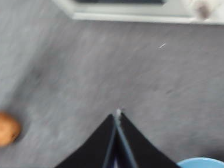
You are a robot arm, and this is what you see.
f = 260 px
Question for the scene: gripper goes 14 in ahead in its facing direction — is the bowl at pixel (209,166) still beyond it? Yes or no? No.
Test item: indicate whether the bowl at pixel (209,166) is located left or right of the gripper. Right.
